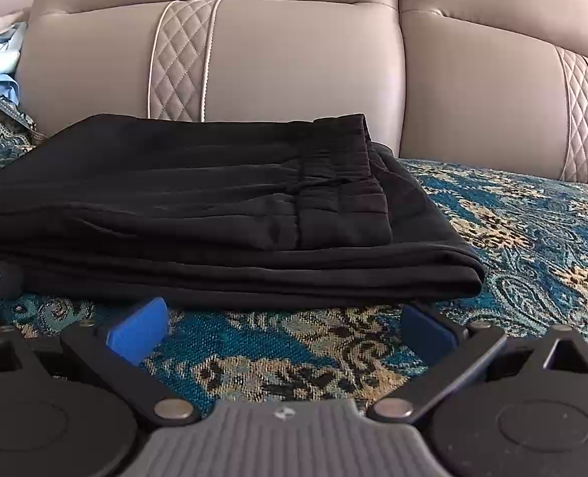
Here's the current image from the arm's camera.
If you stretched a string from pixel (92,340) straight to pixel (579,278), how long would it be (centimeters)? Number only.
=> 25.5
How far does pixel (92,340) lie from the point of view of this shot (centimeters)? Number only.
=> 7.8
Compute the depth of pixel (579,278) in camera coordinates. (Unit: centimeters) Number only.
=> 18.9
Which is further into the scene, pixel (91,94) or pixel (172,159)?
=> pixel (91,94)
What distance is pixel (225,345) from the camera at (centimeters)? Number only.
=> 14.5
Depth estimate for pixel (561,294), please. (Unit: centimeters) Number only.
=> 17.5
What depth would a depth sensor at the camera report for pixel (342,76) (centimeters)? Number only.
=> 49.1
